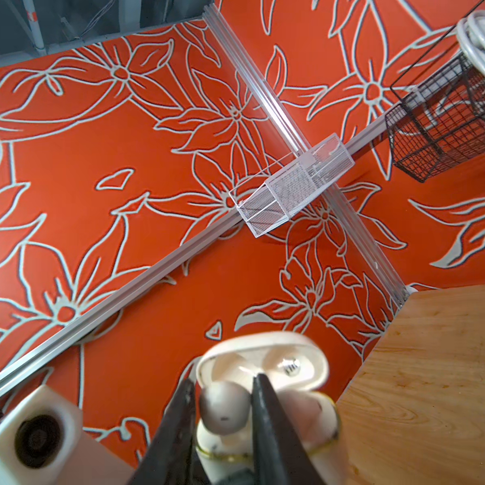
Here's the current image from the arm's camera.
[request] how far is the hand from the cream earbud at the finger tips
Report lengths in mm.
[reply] 7mm
